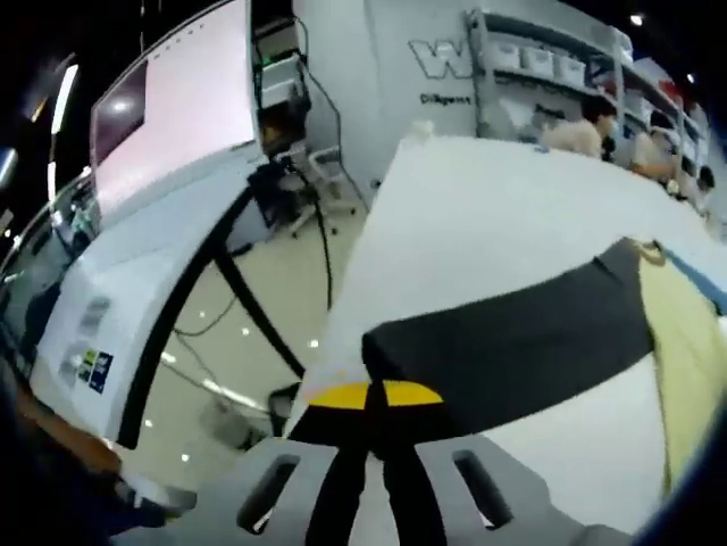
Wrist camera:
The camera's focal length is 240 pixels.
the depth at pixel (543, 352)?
0.155 m
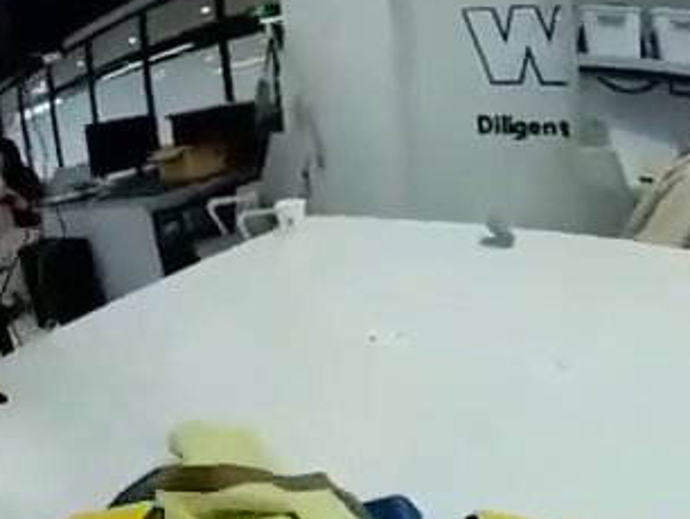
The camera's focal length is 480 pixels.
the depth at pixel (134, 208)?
2.161 m
